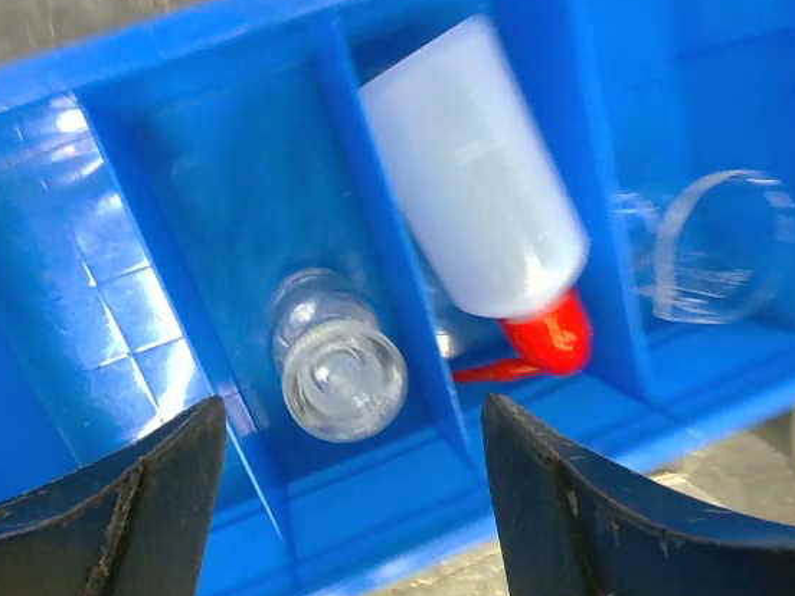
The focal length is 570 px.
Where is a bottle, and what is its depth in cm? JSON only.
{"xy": [474, 180], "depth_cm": 20.7}
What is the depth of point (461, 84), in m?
0.20
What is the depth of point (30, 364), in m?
0.24
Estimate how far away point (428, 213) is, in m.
0.22
